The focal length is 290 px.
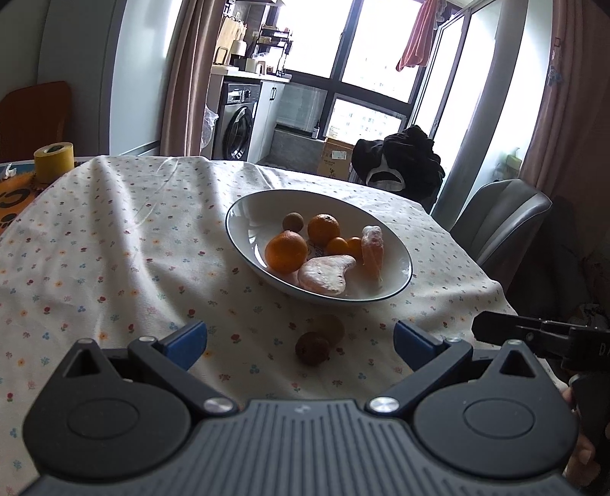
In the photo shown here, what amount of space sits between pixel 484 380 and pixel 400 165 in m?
1.279

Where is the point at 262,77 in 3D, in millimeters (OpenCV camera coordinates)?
(-281, -1297, 1774)

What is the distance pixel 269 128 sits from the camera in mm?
2520

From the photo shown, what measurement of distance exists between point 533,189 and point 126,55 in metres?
1.641

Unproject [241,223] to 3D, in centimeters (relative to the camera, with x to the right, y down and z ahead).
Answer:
(-6.5, -3.3, 30.1)

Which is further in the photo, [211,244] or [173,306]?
[211,244]

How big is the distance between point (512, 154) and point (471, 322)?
1282 millimetres

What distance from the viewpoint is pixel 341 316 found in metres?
0.260

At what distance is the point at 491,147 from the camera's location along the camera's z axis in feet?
3.495

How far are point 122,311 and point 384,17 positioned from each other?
306.0 cm

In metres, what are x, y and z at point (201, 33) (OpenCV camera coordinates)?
(-0.424, -0.947, 0.878)

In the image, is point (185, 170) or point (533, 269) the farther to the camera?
point (533, 269)

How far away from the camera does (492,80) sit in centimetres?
90.5

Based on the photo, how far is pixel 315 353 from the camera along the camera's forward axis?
203 millimetres

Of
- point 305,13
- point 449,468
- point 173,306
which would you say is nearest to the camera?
point 449,468

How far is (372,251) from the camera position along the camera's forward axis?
29.8cm

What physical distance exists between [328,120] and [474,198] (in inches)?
76.51

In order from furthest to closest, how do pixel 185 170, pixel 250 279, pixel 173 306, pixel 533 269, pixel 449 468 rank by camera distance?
pixel 533 269
pixel 185 170
pixel 250 279
pixel 173 306
pixel 449 468

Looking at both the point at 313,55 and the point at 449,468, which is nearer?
the point at 449,468

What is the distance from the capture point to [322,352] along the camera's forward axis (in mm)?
204

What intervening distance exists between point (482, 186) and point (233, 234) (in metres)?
1.361

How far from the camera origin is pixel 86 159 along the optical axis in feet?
1.385

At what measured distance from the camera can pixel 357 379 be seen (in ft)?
0.685
